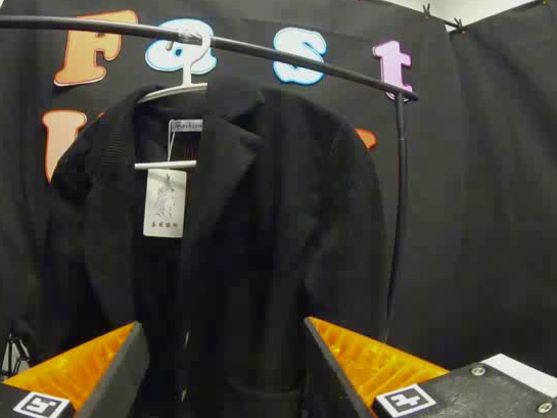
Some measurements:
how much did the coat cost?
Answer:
can't tell from the photo
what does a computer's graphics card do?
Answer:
it handles drawing images and video so they can show up on the screen.
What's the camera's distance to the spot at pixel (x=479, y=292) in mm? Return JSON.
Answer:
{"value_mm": 1292}
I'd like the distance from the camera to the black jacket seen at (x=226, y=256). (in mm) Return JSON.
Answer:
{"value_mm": 353}
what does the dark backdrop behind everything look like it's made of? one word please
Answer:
fabric
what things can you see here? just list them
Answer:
dark coat, hanger, paper tag, rod, letter cutouts, dark curtain, gripper fingers
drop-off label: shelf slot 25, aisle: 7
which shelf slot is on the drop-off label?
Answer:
the drop-off label says shelf slot 25.
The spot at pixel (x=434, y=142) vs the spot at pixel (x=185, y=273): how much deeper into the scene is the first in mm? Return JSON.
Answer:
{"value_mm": 972}
